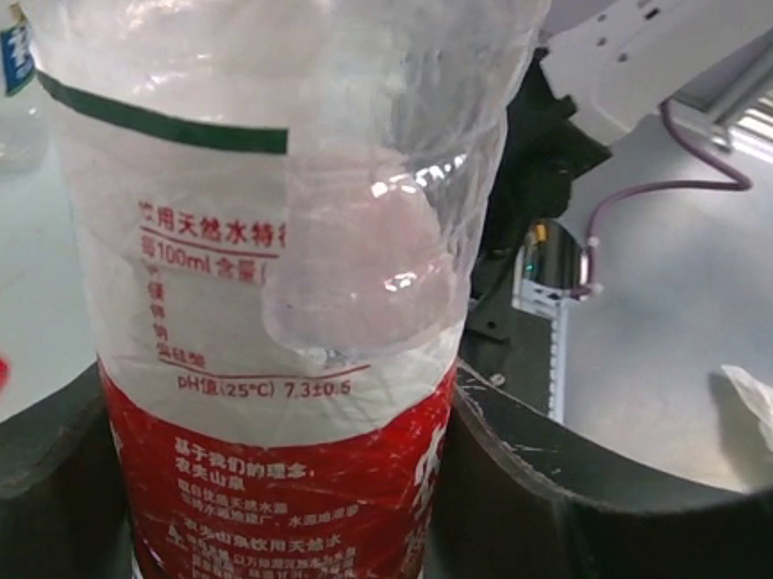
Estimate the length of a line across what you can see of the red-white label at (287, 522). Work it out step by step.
Actual size ≈ 4.4 cm
Endpoints: (135, 525), (427, 521)
Apparent size = √((427 - 135)² + (525 - 521)²) = 292 px
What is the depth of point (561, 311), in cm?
53.4
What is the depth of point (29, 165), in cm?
47.9
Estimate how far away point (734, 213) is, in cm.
66.3
